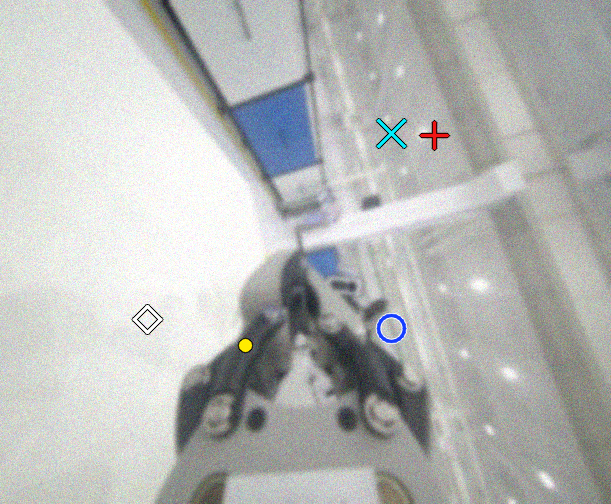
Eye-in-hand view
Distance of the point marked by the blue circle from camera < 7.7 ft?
No.
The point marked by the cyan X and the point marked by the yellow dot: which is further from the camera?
The point marked by the cyan X.
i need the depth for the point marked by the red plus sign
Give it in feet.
Around 10.2 ft.
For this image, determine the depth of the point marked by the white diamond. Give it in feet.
Around 0.8 ft.
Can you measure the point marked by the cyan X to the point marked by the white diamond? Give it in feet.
Around 16.1 ft.
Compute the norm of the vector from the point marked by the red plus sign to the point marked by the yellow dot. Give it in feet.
Around 13.3 ft.
